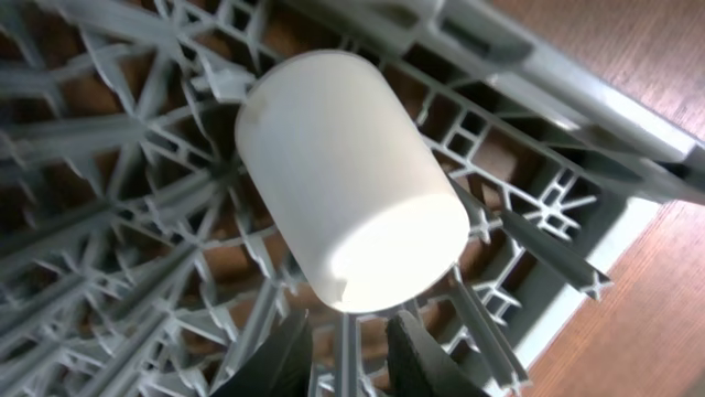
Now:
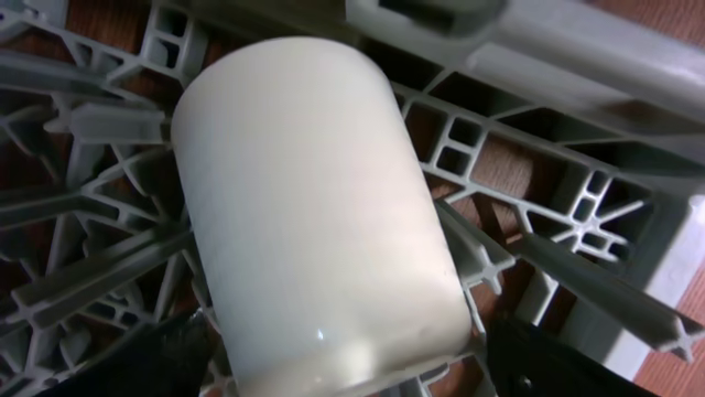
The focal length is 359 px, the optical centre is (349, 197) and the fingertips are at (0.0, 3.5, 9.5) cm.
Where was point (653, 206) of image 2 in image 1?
[602, 201]
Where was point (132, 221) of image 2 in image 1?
[190, 158]
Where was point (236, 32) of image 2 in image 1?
[300, 11]
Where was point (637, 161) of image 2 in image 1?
[597, 166]
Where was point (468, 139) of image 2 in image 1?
[475, 129]
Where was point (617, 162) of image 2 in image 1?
[583, 164]
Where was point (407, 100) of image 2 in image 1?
[430, 91]
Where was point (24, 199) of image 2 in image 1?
[107, 127]
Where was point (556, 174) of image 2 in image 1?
[535, 167]
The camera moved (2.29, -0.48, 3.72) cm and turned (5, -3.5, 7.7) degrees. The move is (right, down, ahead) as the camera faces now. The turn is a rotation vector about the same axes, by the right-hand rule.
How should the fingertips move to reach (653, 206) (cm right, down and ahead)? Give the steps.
In image 1: (602, 201)
Lens distortion: small
With the camera's turn undone = (602, 201) rotated by (-5, 3.5, -7.7) degrees = (637, 196)
Shift in x = 637 - 653 = -16 px
Pixels from centre = 637 - 349 = 288 px
Depth = (focal length * move right - pixels from centre * move ahead) / shift = (359 * 2.29 - 288 * 3.72) / (-16) = (822.11 - 1071.36) / (-16) = -249.25 / (-16) = 15.6 cm
Right of the camera ~ 13.4 cm
Down from the camera ~ 0.4 cm
From the fingertips = (right, down, depth) - fingertips = (13.4, 0.4, 15.6) - (0.0, 3.5, 9.5) = (13.4, -3.1, 6.1) cm
If I closed now, would that point be between the fingertips? no
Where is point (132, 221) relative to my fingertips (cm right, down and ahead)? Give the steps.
In image 1: (190, 158)
Lens distortion: small
With the camera's turn undone = (190, 158) rotated by (-5, 3.5, -7.7) degrees = (214, 210)
Shift in x = 214 - 132 = 82 px
Pixels from centre = 214 - 349 = -135 px
Depth = (focal length * move right - pixels from centre * move ahead) / shift = (359 * 2.29 - (-135) * 3.72) / 82 = (822.11 - (-502.2)) / 82 = 1324.31 / 82 = 16.2 cm
Right of the camera = (x - centre x) * depth / focal length = (132 - 349) * 16.2 / 359 = -9.8 cm
Down from the camera = (y - centre y) * depth / focal length = (221 - 197) * 16.2 / 359 = 1.1 cm
From the fingertips = (right, down, depth) - fingertips = (-9.8, 1.1, 16.2) - (0.0, 3.5, 9.5) = (-9.8, -2.4, 6.7) cm
If I closed now, would that point be between the fingertips? no
